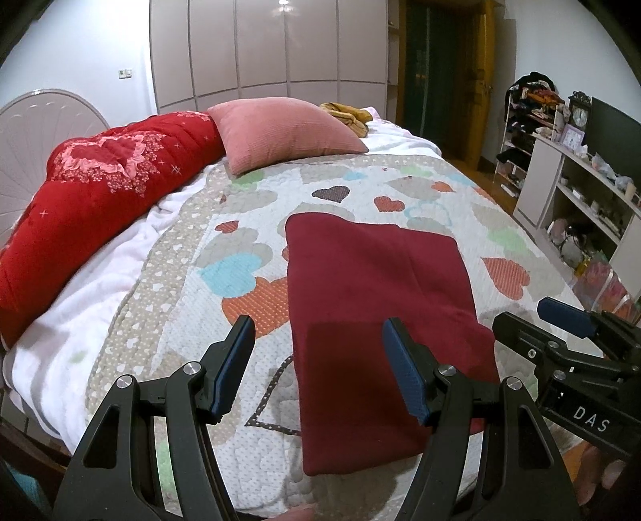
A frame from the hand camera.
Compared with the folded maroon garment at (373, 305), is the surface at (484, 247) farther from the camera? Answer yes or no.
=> Yes.
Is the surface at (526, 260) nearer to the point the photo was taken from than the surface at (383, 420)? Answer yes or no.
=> No.
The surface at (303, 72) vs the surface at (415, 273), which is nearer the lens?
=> The surface at (415, 273).
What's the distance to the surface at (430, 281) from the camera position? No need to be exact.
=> 23cm.
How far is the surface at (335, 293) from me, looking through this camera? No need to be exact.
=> 21cm.
